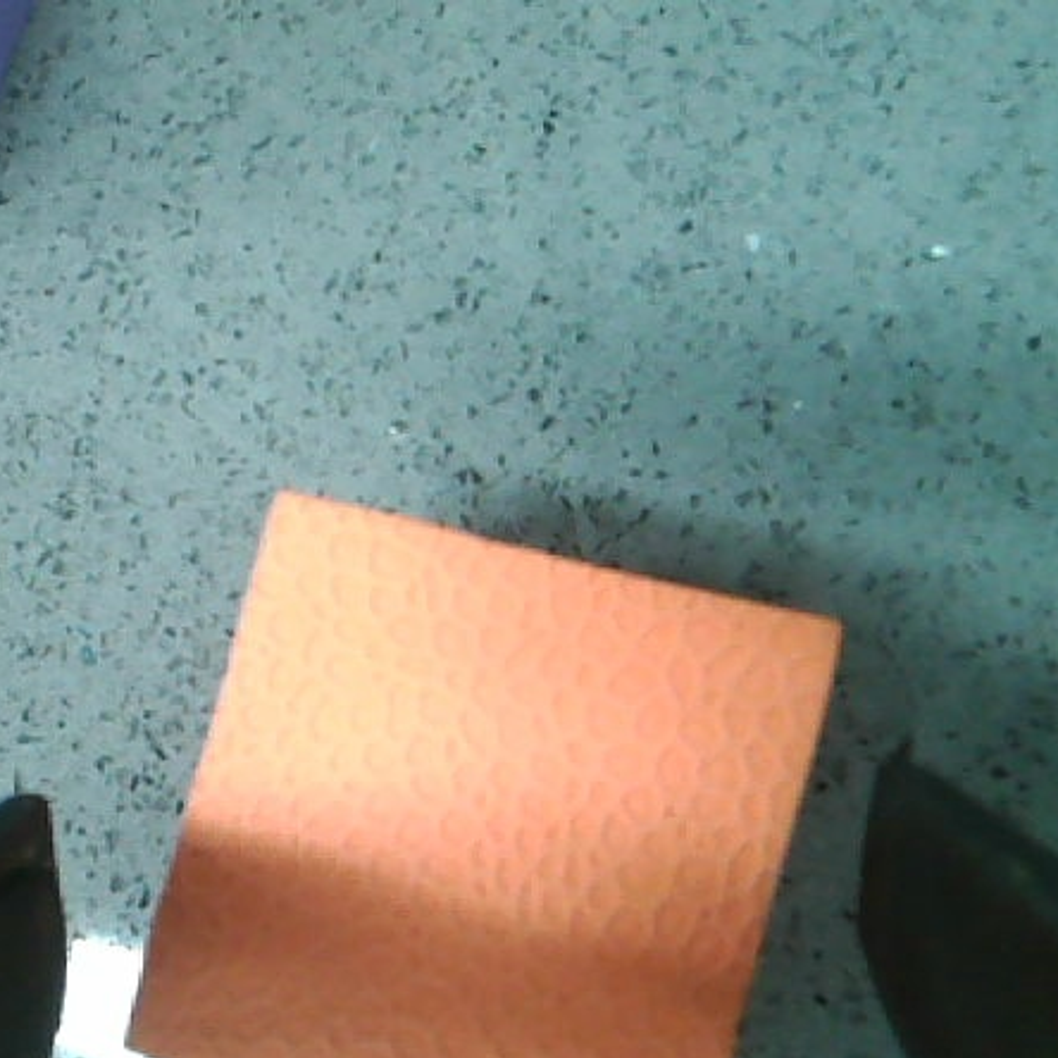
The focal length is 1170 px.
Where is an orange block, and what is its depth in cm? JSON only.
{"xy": [499, 785], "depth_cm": 11.3}
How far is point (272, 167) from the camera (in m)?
0.20
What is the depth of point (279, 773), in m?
0.12
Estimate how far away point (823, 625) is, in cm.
11.3
